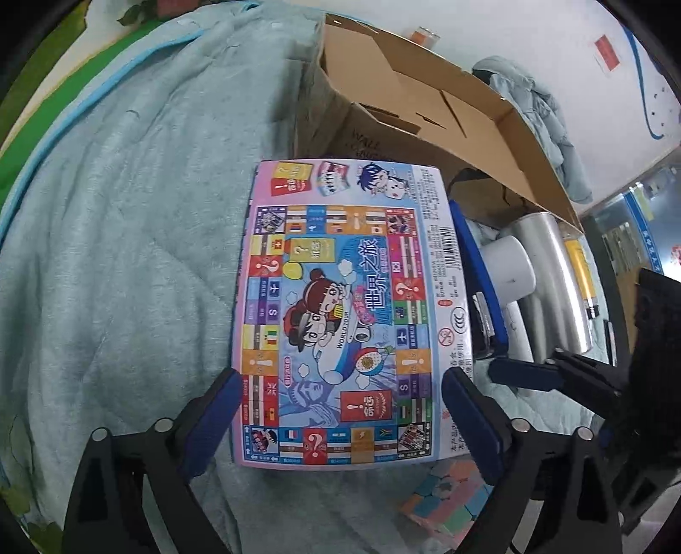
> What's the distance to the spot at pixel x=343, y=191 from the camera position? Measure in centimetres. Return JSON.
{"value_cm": 17.2}
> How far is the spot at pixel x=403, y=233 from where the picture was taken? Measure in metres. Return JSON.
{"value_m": 0.165}
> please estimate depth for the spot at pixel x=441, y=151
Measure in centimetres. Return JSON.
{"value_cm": 19.1}
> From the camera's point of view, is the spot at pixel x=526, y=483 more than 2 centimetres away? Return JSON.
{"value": true}
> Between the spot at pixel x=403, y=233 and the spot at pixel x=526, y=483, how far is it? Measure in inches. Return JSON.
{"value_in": 6.0}
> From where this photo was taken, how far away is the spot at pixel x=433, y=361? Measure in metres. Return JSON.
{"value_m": 0.142}
